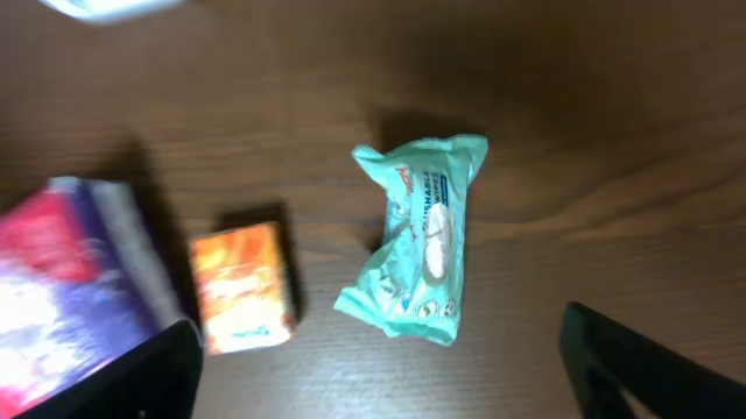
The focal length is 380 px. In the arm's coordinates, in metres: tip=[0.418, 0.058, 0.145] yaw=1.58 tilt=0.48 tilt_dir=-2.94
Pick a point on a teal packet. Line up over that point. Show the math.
Teal packet: pixel (402, 298)
Where the gripper would land: (391, 280)
Offset right in the picture ≈ 0.007 m
Offset up in the picture ≈ -0.010 m
Picture right, in the arm's axes = (cos(yaw), sin(yaw)) = (cos(1.58), sin(1.58)) = (-0.009, 1.000)
Picture up, in the arm's axes = (-sin(yaw), cos(yaw)) = (-1.000, -0.009)
Move = offset right * picture right + offset up * picture up = 0.007 * (-0.009, 1.000) + (-0.010) * (-1.000, -0.009) = (0.010, 0.007) m
Target = tip + move = (0.418, 0.058) + (0.010, 0.007) = (0.428, 0.065) m
Length of the move = sqrt(0.010^2 + 0.007^2) = 0.012 m
Lined up to begin with (within 0.02 m)? 0.012 < 0.02, so yes
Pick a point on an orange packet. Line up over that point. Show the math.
Orange packet: pixel (237, 256)
Where the gripper would land: (391, 280)
Offset right in the picture ≈ -0.092 m
Offset up in the picture ≈ 0.011 m
Picture right, in the arm's axes = (cos(yaw), sin(yaw)) = (cos(1.58), sin(1.58)) = (-0.009, 1.000)
Picture up, in the arm's axes = (-sin(yaw), cos(yaw)) = (-1.000, -0.009)
Move = offset right * picture right + offset up * picture up = -0.092 * (-0.009, 1.000) + 0.011 * (-1.000, -0.009) = (-0.010, -0.092) m
Target = tip + move = (0.418, 0.058) + (-0.010, -0.092) = (0.408, -0.034) m
Length of the move = sqrt((-0.010)^2 + (-0.092)^2) = 0.093 m
Lined up to begin with (within 0.02 m)? 0.093 >= 0.02, so no
